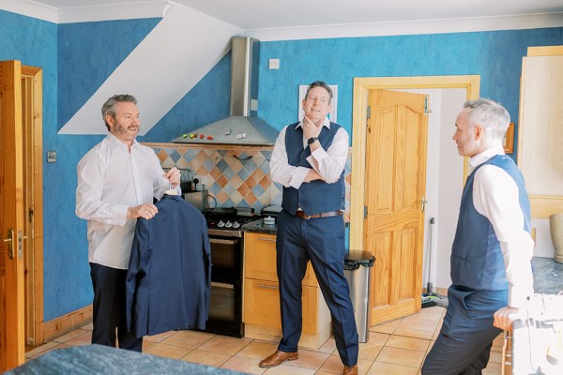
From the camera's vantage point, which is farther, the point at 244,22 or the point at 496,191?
the point at 244,22

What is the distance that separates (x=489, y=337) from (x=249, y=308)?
7.61ft

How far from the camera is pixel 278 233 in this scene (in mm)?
3932

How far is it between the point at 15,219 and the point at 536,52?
10.2 feet

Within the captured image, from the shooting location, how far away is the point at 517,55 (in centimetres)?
427

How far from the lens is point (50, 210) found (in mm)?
4492

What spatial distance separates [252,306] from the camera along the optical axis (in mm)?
4508

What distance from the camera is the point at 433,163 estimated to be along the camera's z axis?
5.89 meters

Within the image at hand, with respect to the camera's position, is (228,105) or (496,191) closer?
(496,191)

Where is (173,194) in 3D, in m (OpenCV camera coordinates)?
(-0.58, 0.04, 3.22)

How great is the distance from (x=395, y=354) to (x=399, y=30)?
2398 mm

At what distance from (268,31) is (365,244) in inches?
75.2

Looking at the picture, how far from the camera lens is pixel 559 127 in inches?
141

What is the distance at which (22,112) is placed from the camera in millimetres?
4227

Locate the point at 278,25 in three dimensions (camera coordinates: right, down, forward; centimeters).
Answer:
(-3, -129, 481)

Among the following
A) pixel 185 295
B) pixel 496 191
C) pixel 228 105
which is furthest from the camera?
pixel 228 105

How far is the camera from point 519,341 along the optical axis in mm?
1933

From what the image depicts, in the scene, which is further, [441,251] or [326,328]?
[441,251]

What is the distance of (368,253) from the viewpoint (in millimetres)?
4703

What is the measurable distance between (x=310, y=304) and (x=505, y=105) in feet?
6.56

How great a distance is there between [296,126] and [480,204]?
5.57 ft

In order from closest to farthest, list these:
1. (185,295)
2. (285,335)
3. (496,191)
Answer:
(496,191) → (185,295) → (285,335)

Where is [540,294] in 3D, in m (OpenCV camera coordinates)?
(1.06, 0.44, 2.48)
